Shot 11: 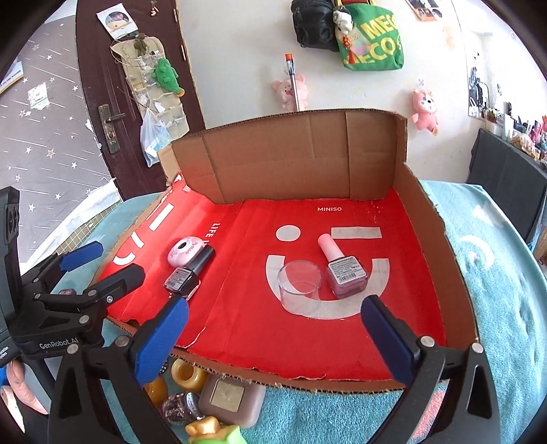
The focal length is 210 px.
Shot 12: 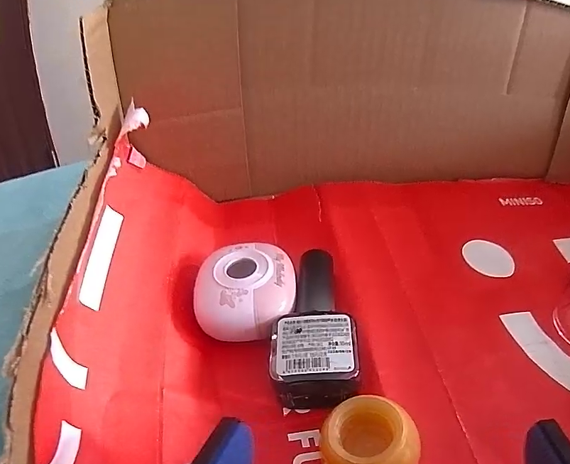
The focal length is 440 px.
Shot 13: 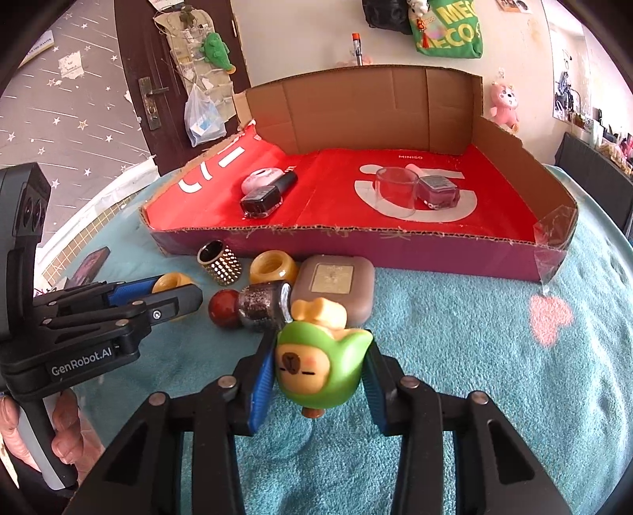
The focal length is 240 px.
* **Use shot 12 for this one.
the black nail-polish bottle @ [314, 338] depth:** 16.4 centimetres
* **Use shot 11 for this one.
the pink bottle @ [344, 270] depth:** 18.7 centimetres
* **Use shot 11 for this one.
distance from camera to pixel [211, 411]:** 11.2 centimetres
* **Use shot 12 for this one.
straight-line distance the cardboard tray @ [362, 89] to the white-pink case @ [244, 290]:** 13.7 centimetres
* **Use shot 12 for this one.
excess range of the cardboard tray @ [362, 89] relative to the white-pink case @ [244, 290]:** 6.1 centimetres
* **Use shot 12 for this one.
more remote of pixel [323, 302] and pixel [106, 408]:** Pixel [323, 302]
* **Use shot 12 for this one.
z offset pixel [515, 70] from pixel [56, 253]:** 9.4 centimetres
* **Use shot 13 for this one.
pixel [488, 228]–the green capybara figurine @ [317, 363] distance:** 18.9 centimetres
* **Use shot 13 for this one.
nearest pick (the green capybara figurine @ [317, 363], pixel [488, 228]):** The green capybara figurine @ [317, 363]
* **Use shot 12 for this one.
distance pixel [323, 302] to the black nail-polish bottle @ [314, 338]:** 2.3 centimetres
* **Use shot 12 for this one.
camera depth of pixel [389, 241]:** 23.5 centimetres
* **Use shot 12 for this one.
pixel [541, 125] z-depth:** 26.1 centimetres
